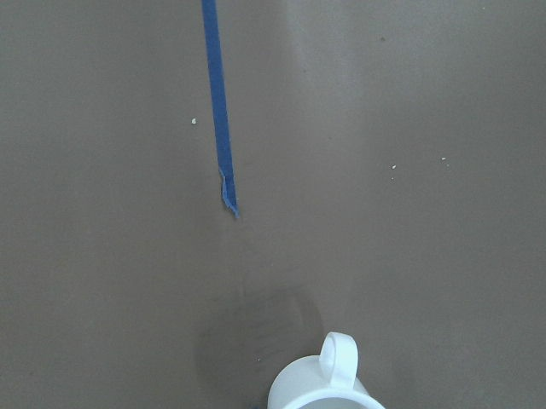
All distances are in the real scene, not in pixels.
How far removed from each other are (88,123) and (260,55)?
0.404ft

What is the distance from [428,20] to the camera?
273 millimetres

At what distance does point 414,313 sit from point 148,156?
207 mm

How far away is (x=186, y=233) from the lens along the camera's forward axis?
262 millimetres

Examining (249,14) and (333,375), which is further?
(249,14)

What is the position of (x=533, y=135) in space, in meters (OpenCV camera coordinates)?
(0.181, -0.050, 0.275)

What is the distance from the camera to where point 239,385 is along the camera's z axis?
0.260 m

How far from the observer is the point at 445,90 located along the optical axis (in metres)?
0.272

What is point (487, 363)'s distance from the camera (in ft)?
0.881

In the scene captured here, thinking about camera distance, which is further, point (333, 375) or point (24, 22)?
point (24, 22)

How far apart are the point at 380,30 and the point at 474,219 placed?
0.475 ft

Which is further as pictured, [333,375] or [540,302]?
[540,302]

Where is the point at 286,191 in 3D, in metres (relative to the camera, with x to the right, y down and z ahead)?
(0.009, -0.010, 0.265)

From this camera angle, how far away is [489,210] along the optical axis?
0.271 metres

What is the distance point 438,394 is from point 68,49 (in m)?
0.339

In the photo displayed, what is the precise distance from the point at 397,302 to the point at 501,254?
0.080 meters

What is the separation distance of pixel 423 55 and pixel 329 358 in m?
0.208

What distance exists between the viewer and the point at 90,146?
0.262 metres

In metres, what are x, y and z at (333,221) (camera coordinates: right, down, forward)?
(0.040, 0.010, 0.266)

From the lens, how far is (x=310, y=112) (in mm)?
268

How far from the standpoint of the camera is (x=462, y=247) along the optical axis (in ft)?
0.884
